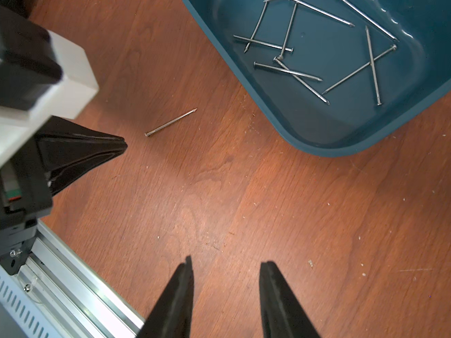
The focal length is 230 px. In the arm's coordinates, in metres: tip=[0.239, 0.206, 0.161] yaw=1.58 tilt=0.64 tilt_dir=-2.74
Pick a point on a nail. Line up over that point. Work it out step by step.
Nail: pixel (299, 2)
Going straight down, the gripper lands at: (270, 217)
Error right in the picture ≈ 0.036 m
Error up in the picture ≈ 0.214 m
Picture right, in the arm's axes = (cos(yaw), sin(yaw)) = (cos(1.58), sin(1.58)) = (-0.009, 1.000)
Picture up, in the arm's axes = (-sin(yaw), cos(yaw)) = (-1.000, -0.009)
Move = error right · picture right + error up · picture up = 0.036 · (-0.009, 1.000) + 0.214 · (-1.000, -0.009) = (-0.214, 0.034) m
New position = tip + move = (0.239, 0.206) + (-0.214, 0.034) = (0.025, 0.240) m
Length of the move = √((-0.214)² + 0.034²) = 0.217 m
Lined up before the move (within 0.02 m)? 0.217 ≥ 0.02, so no
